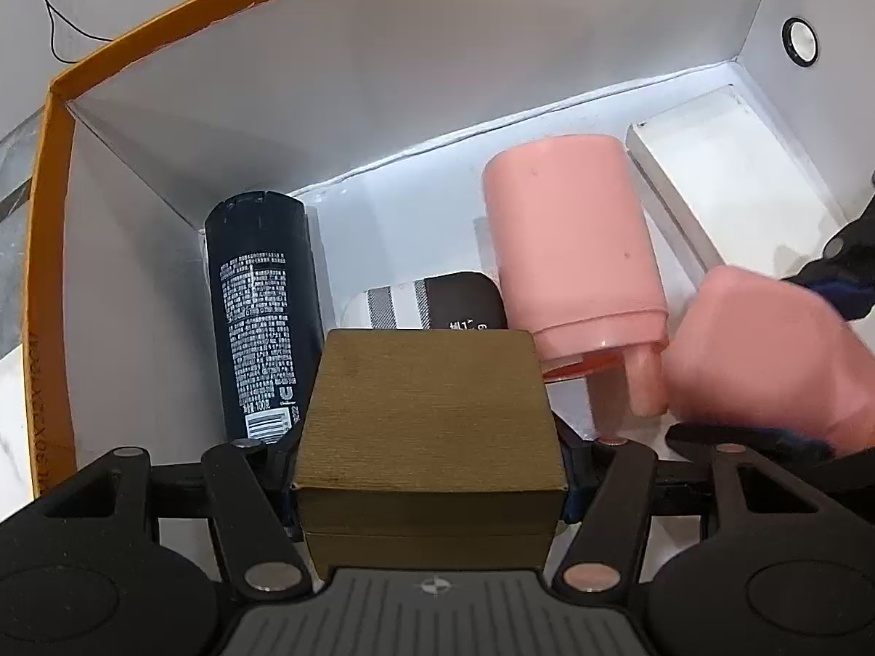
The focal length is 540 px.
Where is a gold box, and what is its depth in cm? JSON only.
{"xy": [429, 408], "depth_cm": 11.7}
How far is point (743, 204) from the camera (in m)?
0.176
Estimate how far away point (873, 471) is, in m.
0.069
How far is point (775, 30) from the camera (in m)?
0.192
